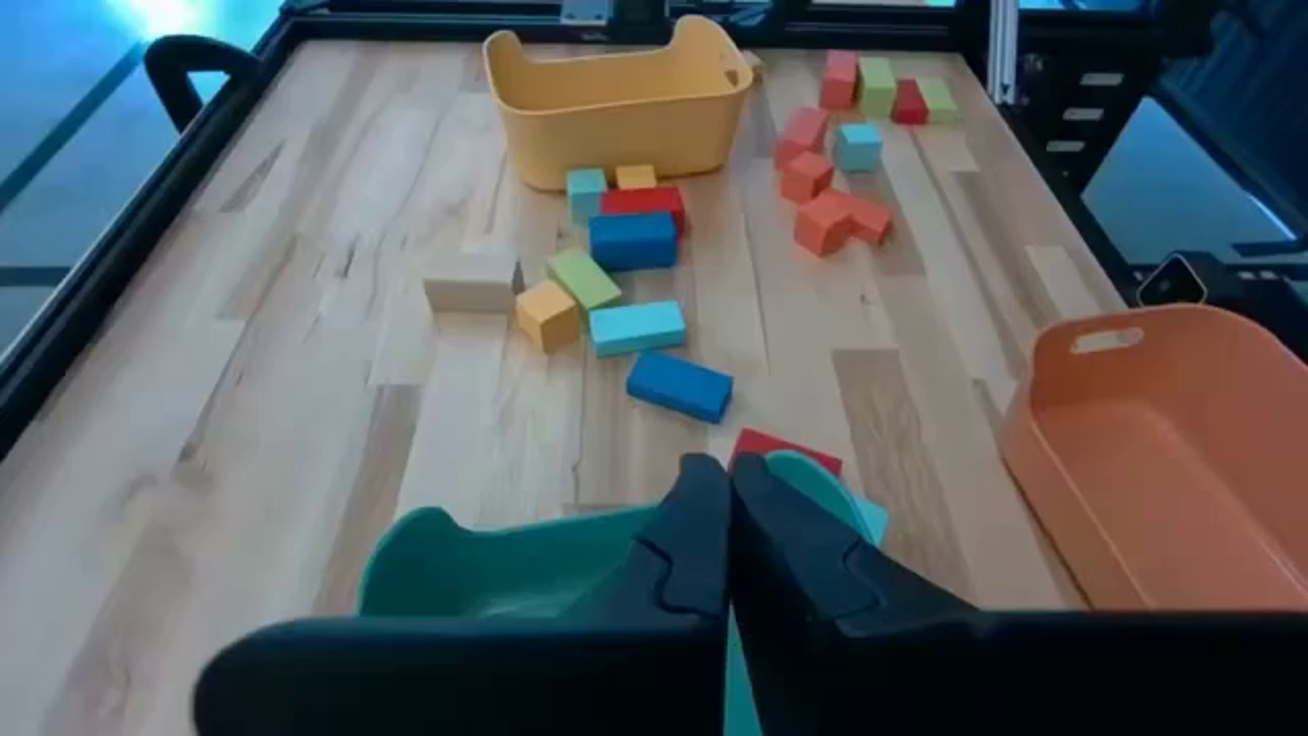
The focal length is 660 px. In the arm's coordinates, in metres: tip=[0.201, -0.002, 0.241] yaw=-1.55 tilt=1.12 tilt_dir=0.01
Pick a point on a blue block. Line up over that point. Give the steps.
Blue block: pixel (669, 381)
Where the gripper would land: below the picture
Offset right in the picture ≈ -0.004 m
Offset up in the picture ≈ 0.217 m
Picture right, in the arm's axes = (cos(yaw), sin(yaw)) = (cos(-1.55), sin(-1.55)) = (0.021, -1.000)
Picture up, in the arm's axes = (-sin(yaw), cos(yaw)) = (1.000, 0.021)
Move = offset right × picture right + offset up × picture up = -0.004 × (0.021, -1.000) + 0.217 × (1.000, 0.021) = (0.217, 0.009) m
Goal = tip + move = (0.201, -0.002) + (0.217, 0.009) = (0.418, 0.007) m
Distance to move = √(0.217² + 0.009²) = 0.217 m
Lined up before the move (within 0.02 m)? 0.217 ≥ 0.02, so no
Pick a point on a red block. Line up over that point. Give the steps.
Red block: pixel (751, 436)
Where the gripper would land: below the picture
Offset right in the picture ≈ 0.043 m
Offset up in the picture ≈ 0.179 m
Picture right, in the arm's axes = (cos(yaw), sin(yaw)) = (cos(-1.55), sin(-1.55)) = (0.021, -1.000)
Picture up, in the arm's axes = (-sin(yaw), cos(yaw)) = (1.000, 0.021)
Move = offset right × picture right + offset up × picture up = 0.043 × (0.021, -1.000) + 0.179 × (1.000, 0.021) = (0.180, -0.039) m
Goal = tip + move = (0.201, -0.002) + (0.180, -0.039) = (0.381, -0.041) m
Distance to move = √(0.180² + (-0.039)²) = 0.184 m
Lined up before the move (within 0.02 m)? 0.184 ≥ 0.02, so no
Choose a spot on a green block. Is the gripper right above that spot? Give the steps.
Green block: pixel (579, 274)
Where the gripper would land: below the picture
Offset right in the picture ≈ -0.066 m
Offset up in the picture ≈ 0.309 m
Picture right, in the arm's axes = (cos(yaw), sin(yaw)) = (cos(-1.55), sin(-1.55)) = (0.021, -1.000)
Picture up, in the arm's axes = (-sin(yaw), cos(yaw)) = (1.000, 0.021)
Move = offset right × picture right + offset up × picture up = -0.066 × (0.021, -1.000) + 0.309 × (1.000, 0.021) = (0.308, 0.072) m
Goal = tip + move = (0.201, -0.002) + (0.308, 0.072) = (0.509, 0.070) m
Distance to move = √(0.308² + 0.072²) = 0.316 m
Lined up (within 0.02 m)? 0.316 ≥ 0.02, so no
